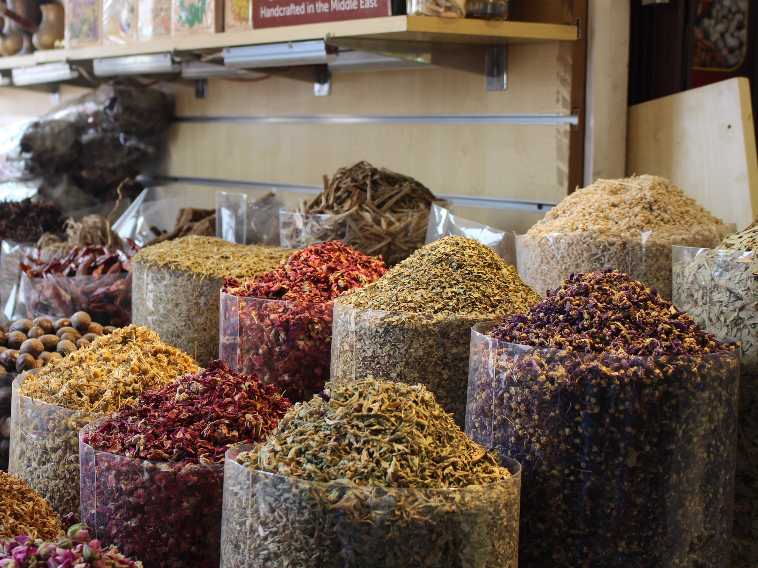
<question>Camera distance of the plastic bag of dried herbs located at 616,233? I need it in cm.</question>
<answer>216.2</answer>
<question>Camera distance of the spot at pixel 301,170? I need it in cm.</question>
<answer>370.6</answer>
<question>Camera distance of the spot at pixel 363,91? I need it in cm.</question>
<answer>348.3</answer>
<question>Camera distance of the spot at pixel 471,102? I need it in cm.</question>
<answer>316.2</answer>
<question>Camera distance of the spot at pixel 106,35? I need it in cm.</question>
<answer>371.4</answer>
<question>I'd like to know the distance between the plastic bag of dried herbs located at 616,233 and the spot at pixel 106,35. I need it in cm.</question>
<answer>194.1</answer>
